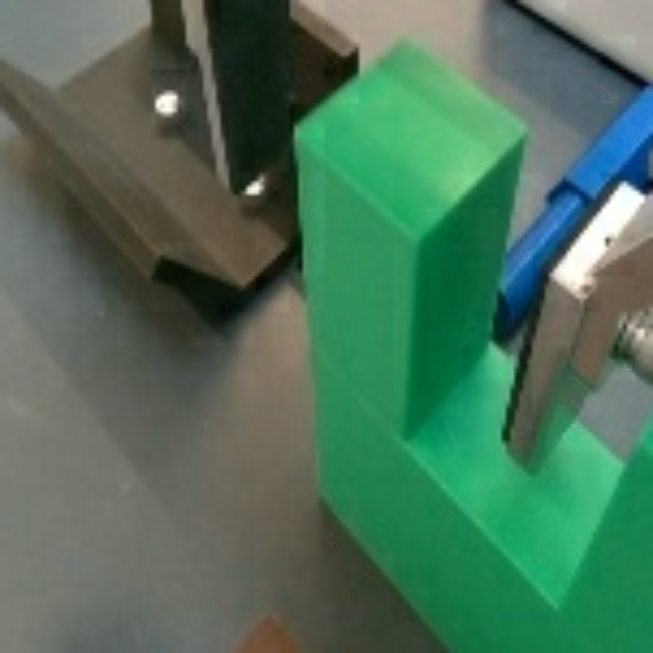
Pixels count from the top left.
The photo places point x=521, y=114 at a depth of 28.2 centimeters.
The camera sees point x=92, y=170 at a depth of 22.5 centimeters.
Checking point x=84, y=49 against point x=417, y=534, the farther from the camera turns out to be point x=84, y=49.
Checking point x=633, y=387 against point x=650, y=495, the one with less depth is point x=650, y=495.
